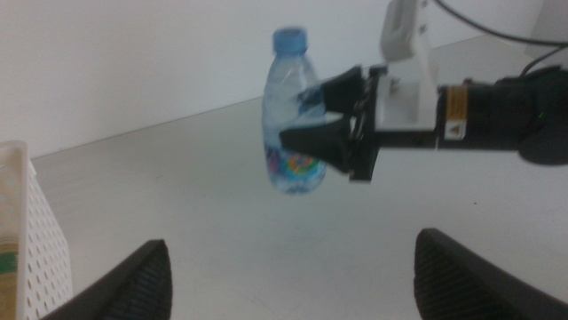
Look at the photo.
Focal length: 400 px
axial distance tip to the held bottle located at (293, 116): 27.3 cm
